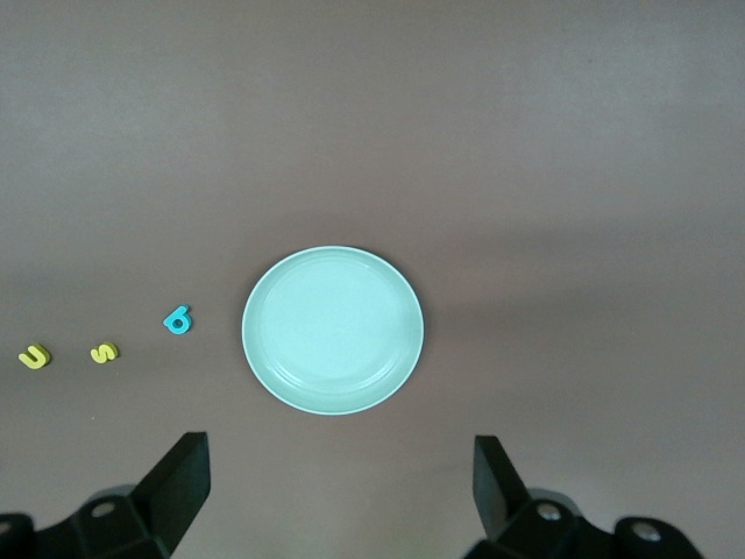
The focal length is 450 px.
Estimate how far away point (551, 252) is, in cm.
50.5
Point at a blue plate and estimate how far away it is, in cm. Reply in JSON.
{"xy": [334, 323], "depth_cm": 51.1}
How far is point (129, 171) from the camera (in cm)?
46.0
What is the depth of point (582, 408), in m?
0.558
